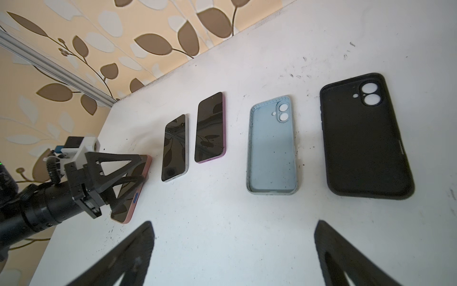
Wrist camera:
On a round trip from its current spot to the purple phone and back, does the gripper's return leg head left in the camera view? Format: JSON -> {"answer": "no"}
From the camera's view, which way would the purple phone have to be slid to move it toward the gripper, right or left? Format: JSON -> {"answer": "right"}
